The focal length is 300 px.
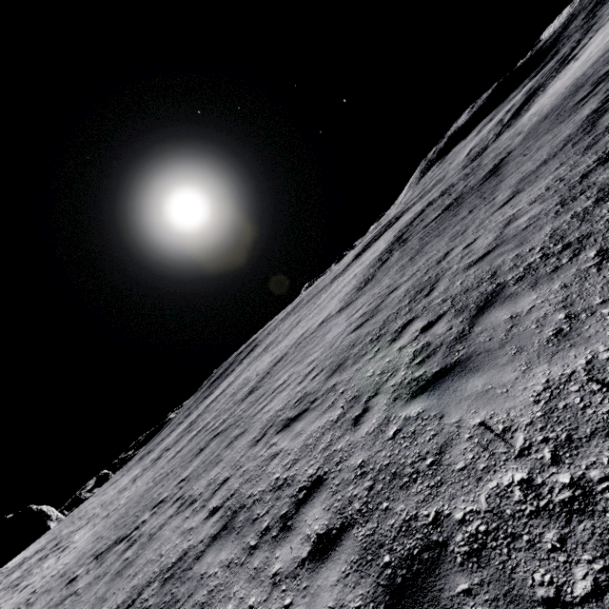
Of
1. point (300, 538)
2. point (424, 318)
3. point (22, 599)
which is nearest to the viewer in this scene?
point (300, 538)

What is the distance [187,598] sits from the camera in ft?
14.2

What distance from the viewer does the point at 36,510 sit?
5288cm

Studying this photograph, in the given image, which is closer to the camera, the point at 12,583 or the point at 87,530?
the point at 87,530

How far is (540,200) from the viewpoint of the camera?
24.0ft

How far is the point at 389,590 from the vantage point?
7.72 ft

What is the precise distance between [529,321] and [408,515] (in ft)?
9.00

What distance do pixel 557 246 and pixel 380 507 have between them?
15.7 ft

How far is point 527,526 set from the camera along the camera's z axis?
2037 millimetres

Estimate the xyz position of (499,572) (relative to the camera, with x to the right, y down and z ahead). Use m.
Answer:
(1.25, 1.72, 1.95)

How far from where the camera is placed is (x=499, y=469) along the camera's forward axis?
2.50 meters

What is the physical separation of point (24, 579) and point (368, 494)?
3333cm

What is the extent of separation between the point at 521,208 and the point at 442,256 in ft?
7.92

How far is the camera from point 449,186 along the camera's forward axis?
24.9 metres

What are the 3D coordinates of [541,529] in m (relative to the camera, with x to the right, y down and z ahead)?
(1.54, 1.46, 1.97)

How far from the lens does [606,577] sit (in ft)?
5.26

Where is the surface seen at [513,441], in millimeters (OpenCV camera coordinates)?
(1795, 1174, 2617)

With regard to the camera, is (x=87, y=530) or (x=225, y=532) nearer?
(x=225, y=532)

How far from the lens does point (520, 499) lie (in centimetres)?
221

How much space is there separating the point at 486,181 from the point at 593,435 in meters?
16.2

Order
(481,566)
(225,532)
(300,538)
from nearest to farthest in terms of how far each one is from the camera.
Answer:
(481,566) < (300,538) < (225,532)

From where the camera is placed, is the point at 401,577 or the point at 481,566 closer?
the point at 481,566

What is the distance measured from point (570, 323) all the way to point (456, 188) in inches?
769
